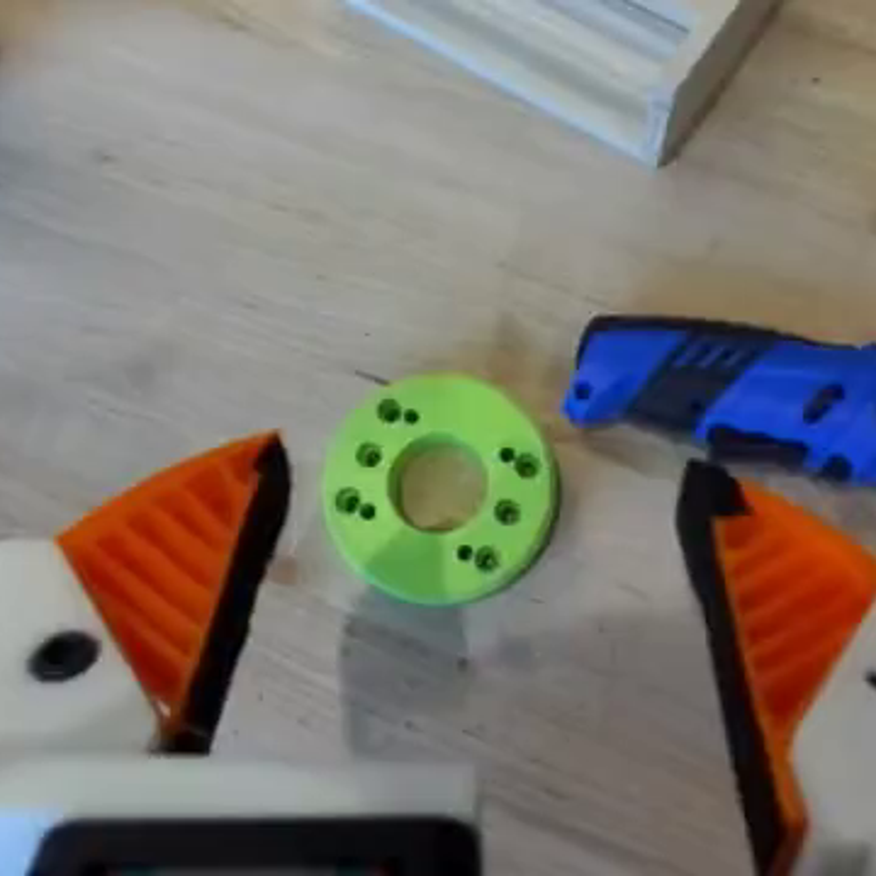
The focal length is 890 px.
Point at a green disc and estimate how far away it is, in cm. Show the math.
Pixel: (434, 412)
Opposite edges: (357, 409), (520, 572)
Size in pixels = √((520 - 357)² + (572 - 409)²) = 231 px
Real size ≈ 8.8 cm
Distance = focal length × real size / size in pixels = 890 × 8.8 / 231 = 33.9 cm
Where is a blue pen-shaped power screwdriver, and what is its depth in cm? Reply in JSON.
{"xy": [828, 410], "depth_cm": 30.9}
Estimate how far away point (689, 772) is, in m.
0.32
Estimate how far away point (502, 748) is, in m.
0.33
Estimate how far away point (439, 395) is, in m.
0.34
